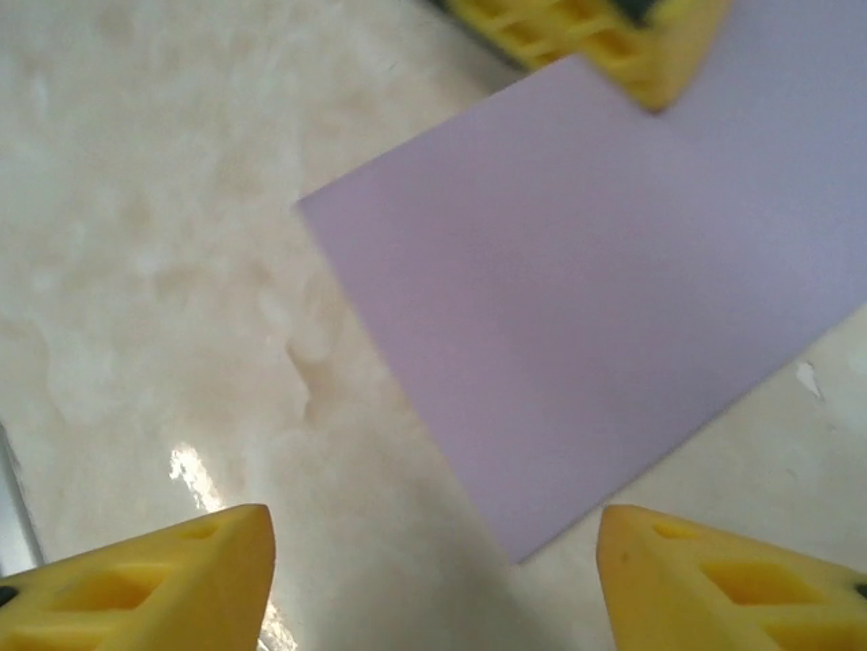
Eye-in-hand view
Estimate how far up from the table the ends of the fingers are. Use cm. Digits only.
4.6
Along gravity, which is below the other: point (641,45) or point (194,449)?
point (194,449)
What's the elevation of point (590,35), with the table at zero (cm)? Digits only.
6.6
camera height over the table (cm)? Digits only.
14.5
